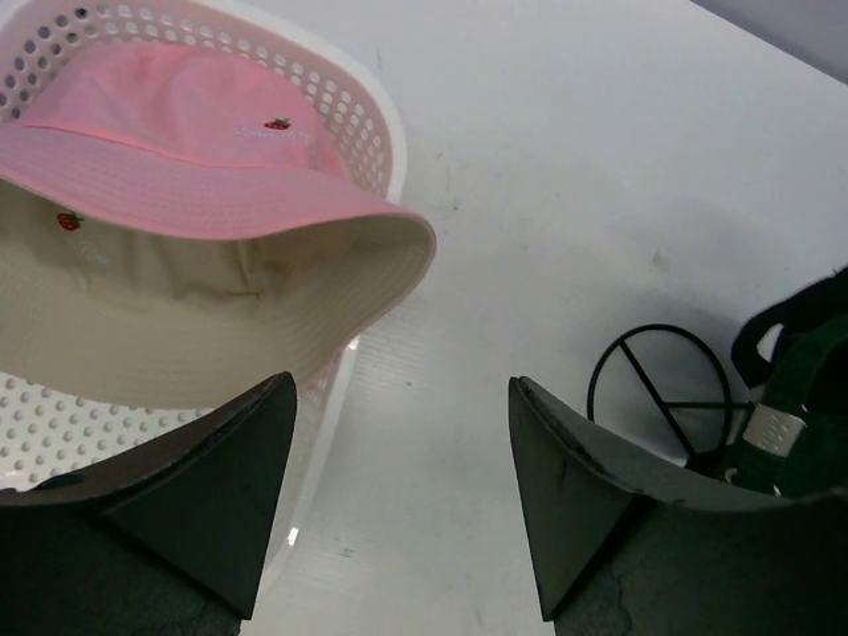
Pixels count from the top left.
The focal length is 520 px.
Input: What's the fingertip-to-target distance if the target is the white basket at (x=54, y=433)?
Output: It's 12.0 in.
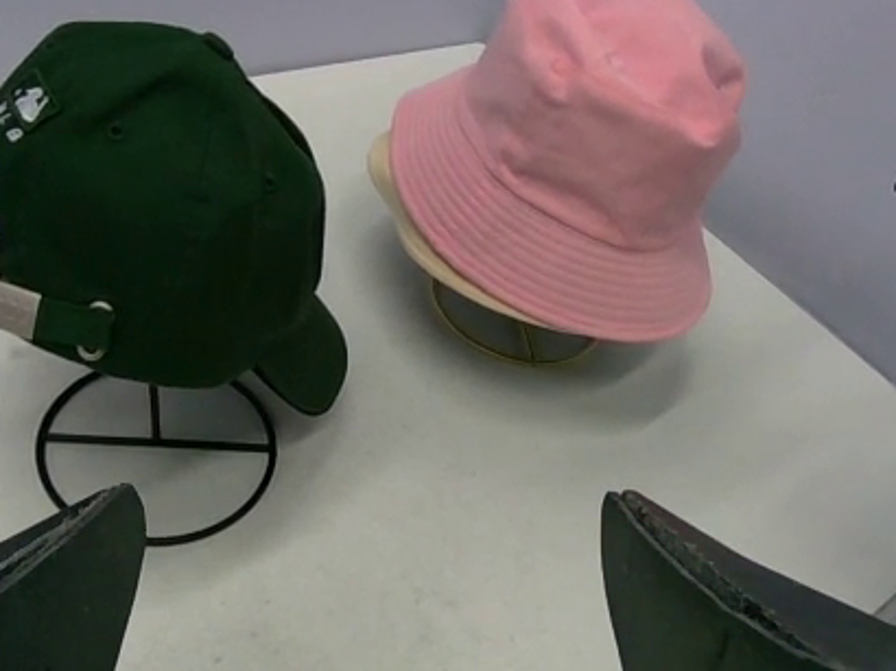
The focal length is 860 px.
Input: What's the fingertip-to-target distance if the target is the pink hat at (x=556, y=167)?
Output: It's 15.9 in.
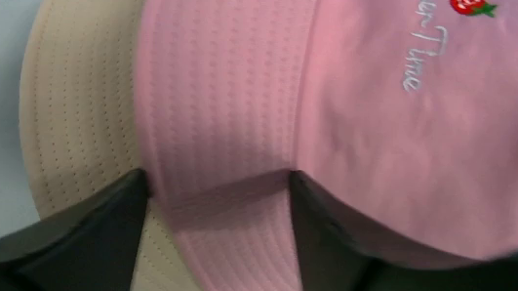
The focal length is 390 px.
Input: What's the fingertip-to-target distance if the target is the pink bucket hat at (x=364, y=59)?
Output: It's 3.0 in.
